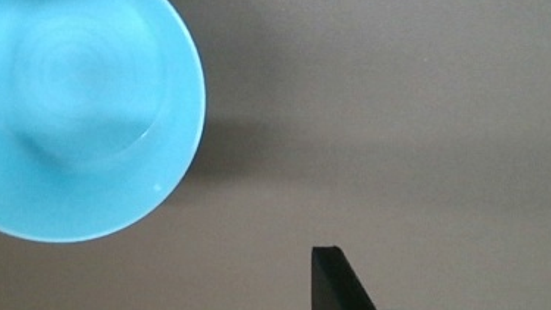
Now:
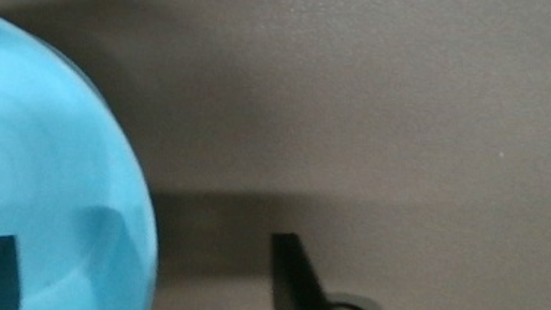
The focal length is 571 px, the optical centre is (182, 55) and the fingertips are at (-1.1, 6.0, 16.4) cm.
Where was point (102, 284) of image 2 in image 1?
[162, 141]
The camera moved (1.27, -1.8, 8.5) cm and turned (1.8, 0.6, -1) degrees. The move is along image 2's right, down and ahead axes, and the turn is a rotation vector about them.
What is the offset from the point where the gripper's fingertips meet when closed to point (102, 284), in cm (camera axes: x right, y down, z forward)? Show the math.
Same point in image 1: (162, 141)
Lens distortion: small
Without the rotation = (162, 141) rotated by (-1.8, -0.6, 1) degrees = (154, 159)
Disparity in y = 159 - 284 = -125 px
Pixels from centre = 159 - 55 = 104 px
Depth = (focal length * move down - pixels from centre * move ahead) / disparity = (571 * (-1.8) - 104 * 8.5) / (-125) = (-1027.8 - 884) / (-125) = -1911.8 / (-125) = 15.3 cm
Right of the camera = (x - centre x) * depth / focal length = (102 - 182) * 15.3 / 571 = -2.1 cm
Down from the camera = (y - centre y) * depth / focal length = (284 - 55) * 15.3 / 571 = 6.1 cm
Offset = (right, down, depth) - fingertips = (-2.1, 6.1, 15.3) - (-1.1, 6.0, 16.4) = (-1.0, 0.1, -1.1) cm
Is that point where the fingertips would close? yes
